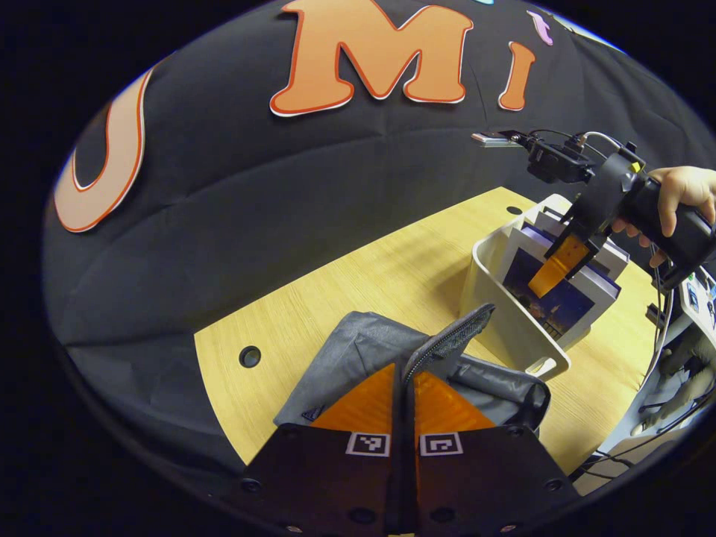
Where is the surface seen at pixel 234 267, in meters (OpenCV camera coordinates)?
(-0.262, -0.004, 0.456)

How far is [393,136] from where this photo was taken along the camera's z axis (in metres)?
0.40

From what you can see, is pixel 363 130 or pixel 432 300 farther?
pixel 432 300

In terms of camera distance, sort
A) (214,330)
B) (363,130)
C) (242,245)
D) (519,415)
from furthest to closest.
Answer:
(214,330) → (242,245) → (363,130) → (519,415)

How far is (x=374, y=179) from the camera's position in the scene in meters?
0.47

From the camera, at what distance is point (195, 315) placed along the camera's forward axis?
0.47 metres

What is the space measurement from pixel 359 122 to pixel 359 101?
0.153 feet

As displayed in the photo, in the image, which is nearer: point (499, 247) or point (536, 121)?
point (499, 247)

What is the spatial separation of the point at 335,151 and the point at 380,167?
11.2 cm

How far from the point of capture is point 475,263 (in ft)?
1.02

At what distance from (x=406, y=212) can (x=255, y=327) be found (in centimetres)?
50.4

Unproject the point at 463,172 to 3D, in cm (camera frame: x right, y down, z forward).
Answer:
(29.3, -31.9, 58.6)

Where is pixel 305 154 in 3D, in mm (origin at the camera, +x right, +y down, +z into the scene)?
(-96, -218, 355)

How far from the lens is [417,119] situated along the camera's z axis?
388 mm

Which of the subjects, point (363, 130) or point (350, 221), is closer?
point (363, 130)

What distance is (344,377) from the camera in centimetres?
36.0

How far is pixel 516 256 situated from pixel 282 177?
1.294ft

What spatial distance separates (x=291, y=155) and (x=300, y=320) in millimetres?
370

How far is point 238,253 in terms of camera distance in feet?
1.44

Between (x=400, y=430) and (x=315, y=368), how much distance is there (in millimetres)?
346

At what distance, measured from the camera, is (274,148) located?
320mm

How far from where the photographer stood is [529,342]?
10.51 inches

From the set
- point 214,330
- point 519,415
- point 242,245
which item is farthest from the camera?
point 214,330
